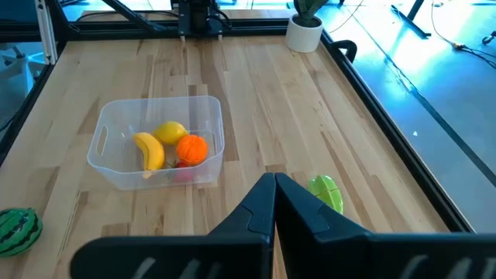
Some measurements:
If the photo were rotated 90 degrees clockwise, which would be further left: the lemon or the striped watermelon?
the striped watermelon
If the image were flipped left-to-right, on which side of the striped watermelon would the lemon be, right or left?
left
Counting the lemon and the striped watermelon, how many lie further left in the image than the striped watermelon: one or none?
none
